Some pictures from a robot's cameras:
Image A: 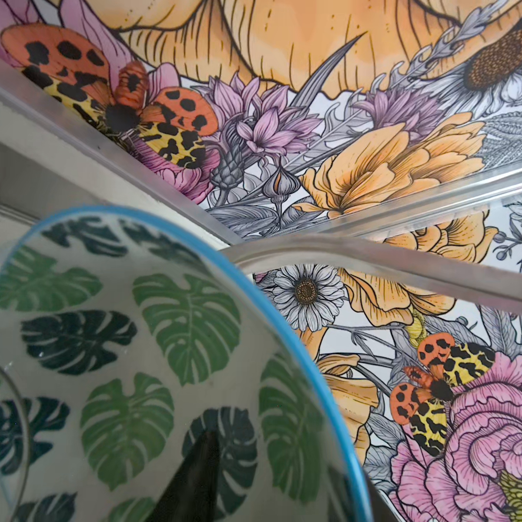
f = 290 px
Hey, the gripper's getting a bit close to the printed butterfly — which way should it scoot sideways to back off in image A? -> left
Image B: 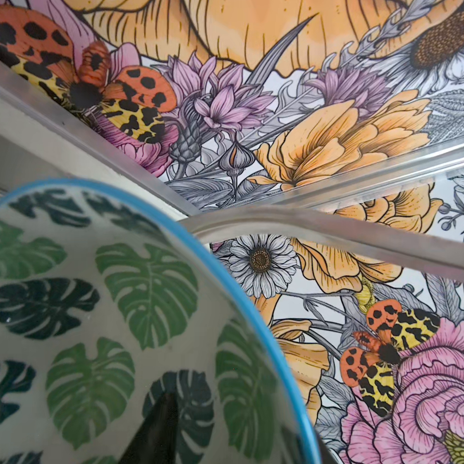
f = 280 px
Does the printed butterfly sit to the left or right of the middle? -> right
